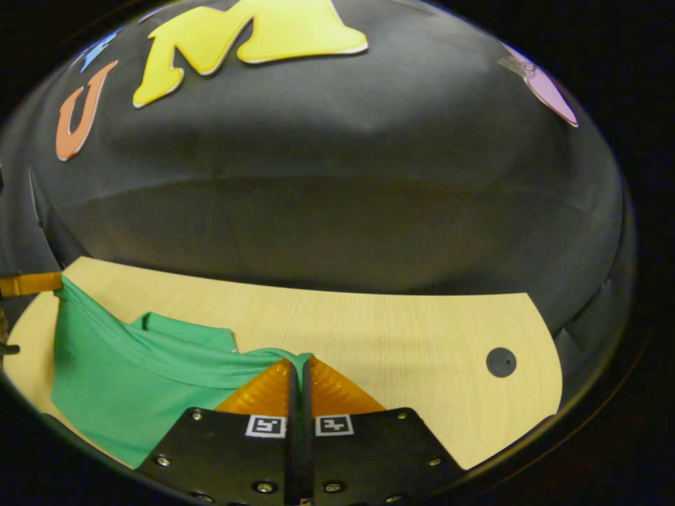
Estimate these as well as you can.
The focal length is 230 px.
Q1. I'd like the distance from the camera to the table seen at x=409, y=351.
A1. 23.6 centimeters

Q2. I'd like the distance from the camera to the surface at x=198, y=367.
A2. 18.2 centimeters

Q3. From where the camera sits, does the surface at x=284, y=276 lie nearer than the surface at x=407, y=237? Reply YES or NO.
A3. NO

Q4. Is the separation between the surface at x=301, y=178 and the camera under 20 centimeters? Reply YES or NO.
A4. NO

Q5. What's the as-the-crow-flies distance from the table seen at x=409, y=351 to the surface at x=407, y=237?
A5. 15.8 centimeters

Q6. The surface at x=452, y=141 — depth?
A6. 19.7 centimeters

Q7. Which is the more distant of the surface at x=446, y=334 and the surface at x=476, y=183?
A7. The surface at x=446, y=334

